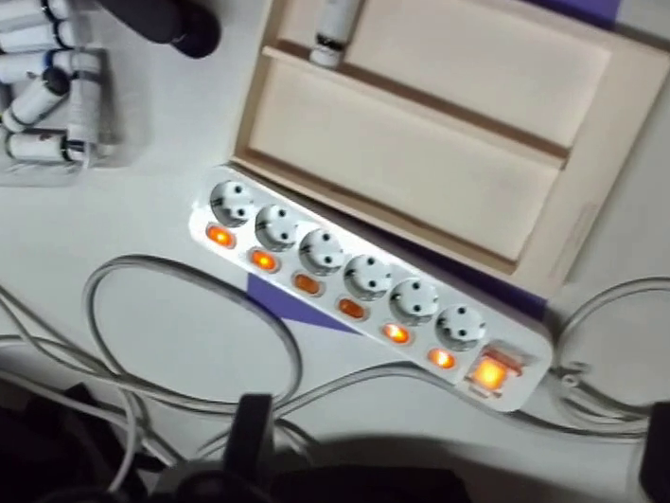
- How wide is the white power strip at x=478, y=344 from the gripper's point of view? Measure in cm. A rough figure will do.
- About 8 centimetres
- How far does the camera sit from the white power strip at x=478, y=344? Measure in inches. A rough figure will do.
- About 22 inches
